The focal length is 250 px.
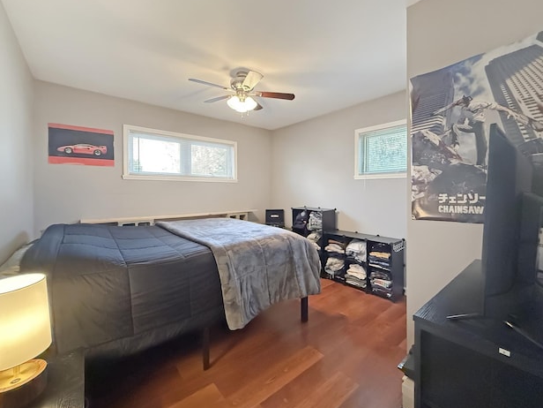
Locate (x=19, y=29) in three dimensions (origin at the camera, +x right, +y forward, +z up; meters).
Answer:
(-1.94, 1.96, 1.34)

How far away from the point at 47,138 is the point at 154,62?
1649 millimetres

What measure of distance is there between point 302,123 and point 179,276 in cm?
348

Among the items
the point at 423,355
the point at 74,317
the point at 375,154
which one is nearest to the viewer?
the point at 423,355

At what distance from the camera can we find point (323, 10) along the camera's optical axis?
5.66 feet

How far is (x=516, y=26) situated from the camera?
1.23 meters

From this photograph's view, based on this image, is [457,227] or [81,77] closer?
[457,227]

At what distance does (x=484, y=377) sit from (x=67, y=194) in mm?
3891

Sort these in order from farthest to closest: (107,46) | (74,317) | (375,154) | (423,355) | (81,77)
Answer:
(375,154) > (81,77) > (107,46) > (74,317) > (423,355)

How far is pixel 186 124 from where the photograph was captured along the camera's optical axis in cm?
386

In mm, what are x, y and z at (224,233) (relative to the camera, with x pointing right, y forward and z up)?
(-441, 2329, -279)

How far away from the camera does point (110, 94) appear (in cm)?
318

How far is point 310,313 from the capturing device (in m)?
2.51

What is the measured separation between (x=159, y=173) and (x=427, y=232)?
3456 millimetres

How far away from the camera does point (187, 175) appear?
155 inches

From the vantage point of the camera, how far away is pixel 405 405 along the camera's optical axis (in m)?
1.35

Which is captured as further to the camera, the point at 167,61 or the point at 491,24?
the point at 167,61

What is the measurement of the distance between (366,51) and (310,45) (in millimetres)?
511

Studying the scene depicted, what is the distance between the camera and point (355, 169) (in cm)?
352

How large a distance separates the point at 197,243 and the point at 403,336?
1.90 m

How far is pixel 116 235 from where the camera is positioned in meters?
2.27

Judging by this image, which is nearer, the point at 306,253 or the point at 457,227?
the point at 457,227

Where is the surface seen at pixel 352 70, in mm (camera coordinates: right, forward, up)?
(822, 2528, 1356)
